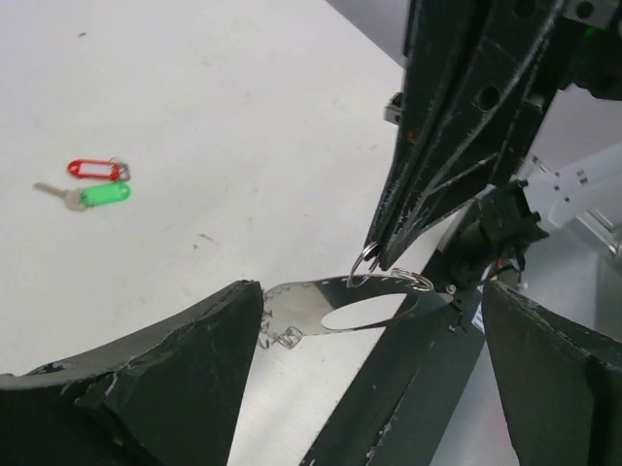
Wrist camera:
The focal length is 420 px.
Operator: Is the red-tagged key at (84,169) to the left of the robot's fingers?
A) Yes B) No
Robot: A
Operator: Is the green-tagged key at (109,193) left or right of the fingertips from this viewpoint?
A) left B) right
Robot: A
